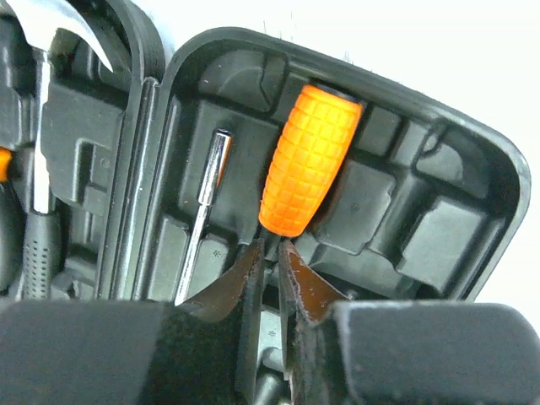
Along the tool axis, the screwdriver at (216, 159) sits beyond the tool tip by 2.5 centimeters.
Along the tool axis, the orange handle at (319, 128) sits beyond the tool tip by 1.4 centimeters.
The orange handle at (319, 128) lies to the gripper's right.
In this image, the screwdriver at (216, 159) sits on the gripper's left.
